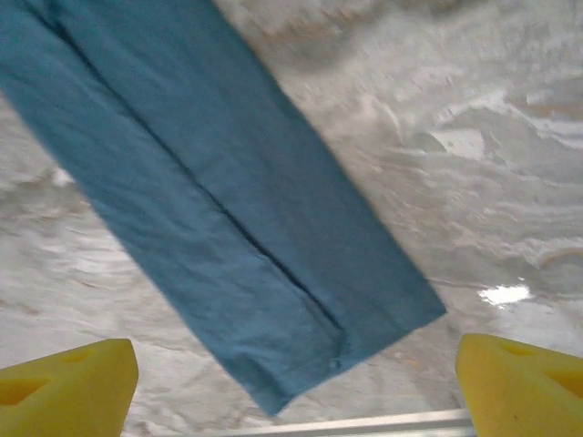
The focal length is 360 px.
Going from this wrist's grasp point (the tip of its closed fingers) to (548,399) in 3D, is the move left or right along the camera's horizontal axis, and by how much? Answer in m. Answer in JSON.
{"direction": "right", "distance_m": 0.044}

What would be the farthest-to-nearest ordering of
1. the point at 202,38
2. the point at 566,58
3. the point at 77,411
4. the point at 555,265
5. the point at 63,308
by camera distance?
the point at 63,308
the point at 202,38
the point at 555,265
the point at 566,58
the point at 77,411

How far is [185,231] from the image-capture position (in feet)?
1.05

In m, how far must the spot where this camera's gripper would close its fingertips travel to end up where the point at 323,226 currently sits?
0.19

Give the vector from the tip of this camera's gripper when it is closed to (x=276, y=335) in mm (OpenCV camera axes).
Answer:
(-15, 67, 220)

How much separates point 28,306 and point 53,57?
27.1 centimetres

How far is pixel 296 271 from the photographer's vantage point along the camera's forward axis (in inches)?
11.68

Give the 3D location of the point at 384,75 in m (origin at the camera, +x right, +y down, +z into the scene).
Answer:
(0.065, -0.101, 0.248)

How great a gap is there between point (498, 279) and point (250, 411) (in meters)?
0.25

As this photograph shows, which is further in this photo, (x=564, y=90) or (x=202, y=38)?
(x=202, y=38)

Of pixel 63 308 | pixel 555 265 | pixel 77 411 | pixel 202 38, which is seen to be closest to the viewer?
pixel 77 411

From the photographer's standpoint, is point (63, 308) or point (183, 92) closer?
point (183, 92)

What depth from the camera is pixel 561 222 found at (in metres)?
0.23

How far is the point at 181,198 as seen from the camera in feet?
1.03

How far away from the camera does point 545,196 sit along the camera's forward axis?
0.768ft

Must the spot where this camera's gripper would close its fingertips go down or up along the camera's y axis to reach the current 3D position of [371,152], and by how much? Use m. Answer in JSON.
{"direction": "up", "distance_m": 0.084}

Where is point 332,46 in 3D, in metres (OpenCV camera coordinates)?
(0.029, -0.124, 0.254)

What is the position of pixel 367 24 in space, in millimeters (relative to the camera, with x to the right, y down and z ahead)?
(52, -135, 245)

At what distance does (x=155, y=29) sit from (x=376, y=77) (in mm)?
186

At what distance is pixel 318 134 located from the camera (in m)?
0.27

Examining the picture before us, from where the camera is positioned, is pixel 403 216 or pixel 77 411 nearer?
pixel 77 411

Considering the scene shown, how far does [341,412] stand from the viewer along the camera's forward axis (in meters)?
0.31

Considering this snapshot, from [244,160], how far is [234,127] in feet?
0.09

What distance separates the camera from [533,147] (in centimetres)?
23.1

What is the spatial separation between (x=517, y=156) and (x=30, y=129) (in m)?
0.43

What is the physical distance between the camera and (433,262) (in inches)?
10.36

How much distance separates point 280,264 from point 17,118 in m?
0.30
